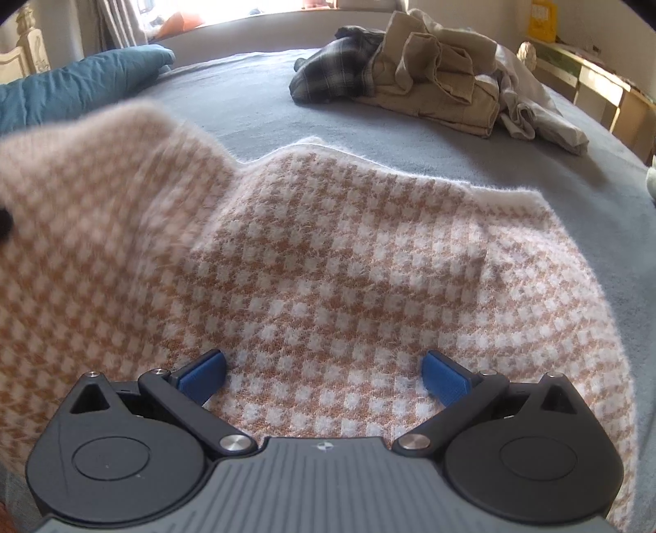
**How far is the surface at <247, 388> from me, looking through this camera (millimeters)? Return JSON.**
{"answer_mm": 140}

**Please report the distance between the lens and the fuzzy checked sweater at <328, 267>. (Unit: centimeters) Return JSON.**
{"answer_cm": 16.2}

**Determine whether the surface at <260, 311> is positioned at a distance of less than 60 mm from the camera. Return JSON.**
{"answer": false}

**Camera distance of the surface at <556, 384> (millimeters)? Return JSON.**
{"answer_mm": 69}

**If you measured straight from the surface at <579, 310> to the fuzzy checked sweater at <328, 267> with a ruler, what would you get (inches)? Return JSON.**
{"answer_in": 6.1}

